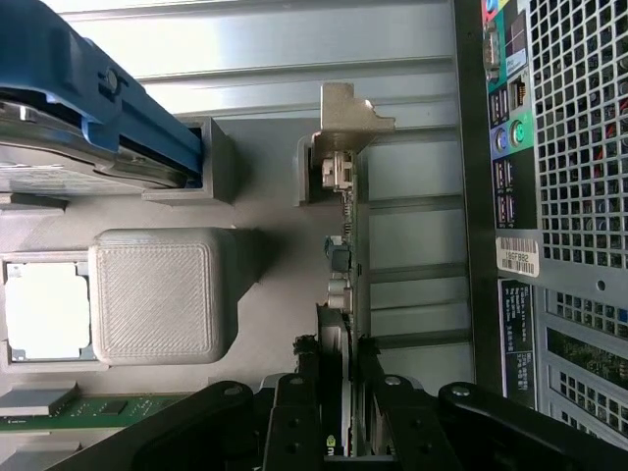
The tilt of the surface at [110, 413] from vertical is 11 deg.
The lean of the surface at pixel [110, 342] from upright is 83 deg.
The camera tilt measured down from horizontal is 87 deg.
